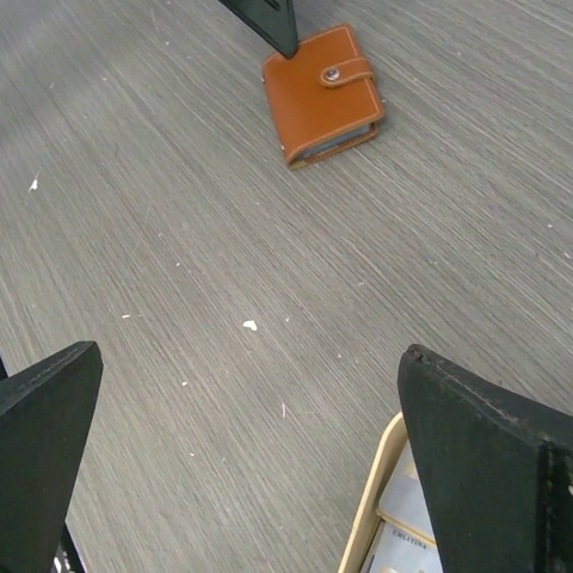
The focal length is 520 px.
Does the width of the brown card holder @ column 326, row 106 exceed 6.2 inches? No.
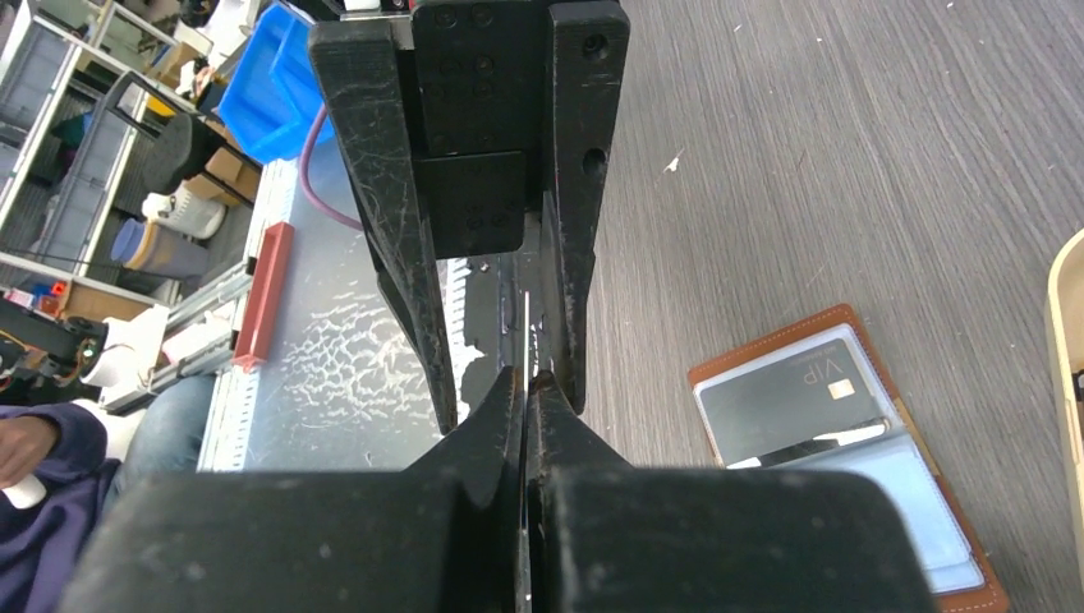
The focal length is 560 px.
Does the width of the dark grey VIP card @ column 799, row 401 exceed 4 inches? No.
